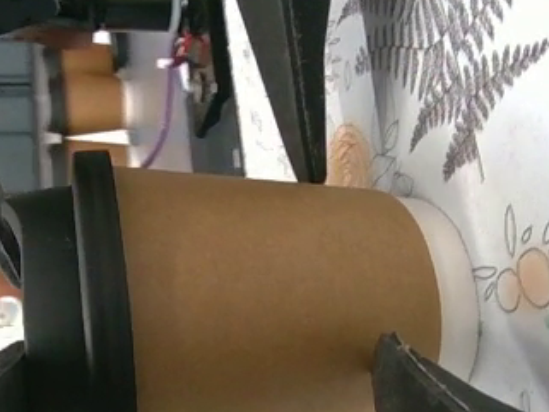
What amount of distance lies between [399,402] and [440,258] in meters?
0.044

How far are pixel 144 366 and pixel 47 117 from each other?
0.771 metres

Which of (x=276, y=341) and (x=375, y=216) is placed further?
(x=375, y=216)

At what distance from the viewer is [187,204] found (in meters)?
0.148

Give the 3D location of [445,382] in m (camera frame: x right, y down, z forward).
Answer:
(0.029, 0.030, 0.116)

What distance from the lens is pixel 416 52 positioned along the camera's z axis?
192 mm

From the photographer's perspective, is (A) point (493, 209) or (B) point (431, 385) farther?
(A) point (493, 209)

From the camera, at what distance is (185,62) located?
0.469 meters

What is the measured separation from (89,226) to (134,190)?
0.016 meters

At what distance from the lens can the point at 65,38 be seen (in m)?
0.426

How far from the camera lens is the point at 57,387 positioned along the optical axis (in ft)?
0.416

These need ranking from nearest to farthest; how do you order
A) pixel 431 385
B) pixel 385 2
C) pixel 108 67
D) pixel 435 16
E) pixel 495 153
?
pixel 431 385 → pixel 495 153 → pixel 435 16 → pixel 385 2 → pixel 108 67

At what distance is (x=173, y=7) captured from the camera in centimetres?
43.5

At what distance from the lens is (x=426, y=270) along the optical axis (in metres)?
0.163

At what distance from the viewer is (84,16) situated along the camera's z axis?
0.417 m

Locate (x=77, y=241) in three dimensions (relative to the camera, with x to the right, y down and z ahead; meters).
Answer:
(-0.040, 0.007, 0.132)

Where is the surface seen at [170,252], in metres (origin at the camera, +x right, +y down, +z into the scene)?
(-0.022, 0.010, 0.137)

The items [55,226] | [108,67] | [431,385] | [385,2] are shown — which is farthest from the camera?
[108,67]

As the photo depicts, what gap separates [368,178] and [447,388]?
11.6 centimetres

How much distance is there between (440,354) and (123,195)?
83 mm

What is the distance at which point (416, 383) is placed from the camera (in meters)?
0.124

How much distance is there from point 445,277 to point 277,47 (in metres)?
0.075
